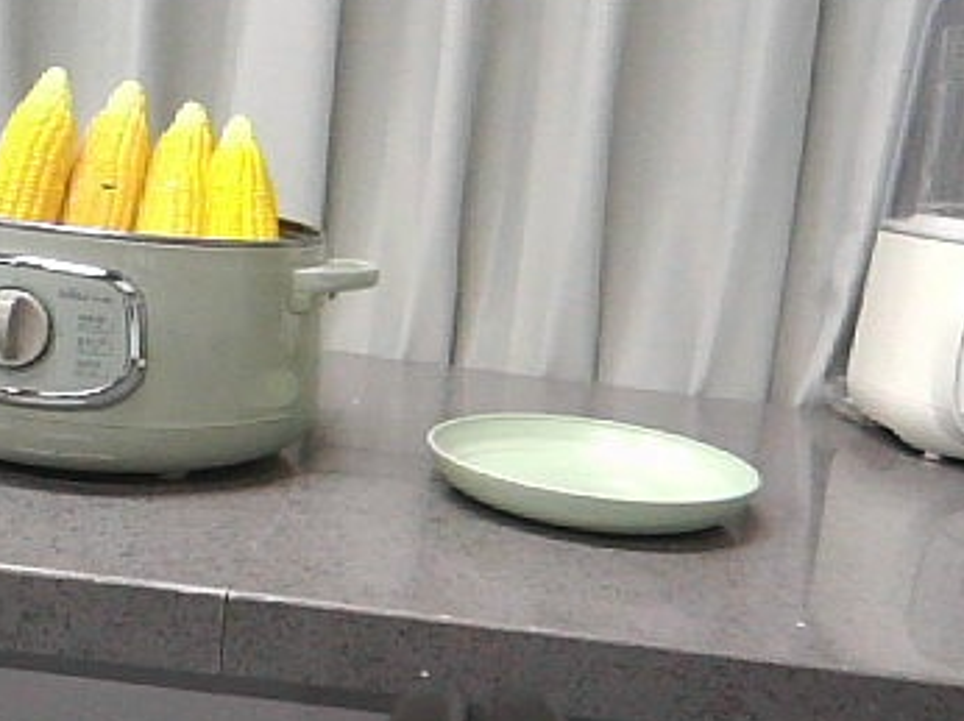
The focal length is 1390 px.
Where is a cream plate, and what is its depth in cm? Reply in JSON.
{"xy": [569, 463], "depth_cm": 87.5}
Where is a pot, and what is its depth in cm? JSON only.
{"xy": [54, 346], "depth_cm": 69.2}
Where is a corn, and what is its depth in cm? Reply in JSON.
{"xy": [29, 160], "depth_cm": 82.5}
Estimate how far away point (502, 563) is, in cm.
69.4
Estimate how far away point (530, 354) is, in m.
1.234
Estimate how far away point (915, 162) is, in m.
1.146
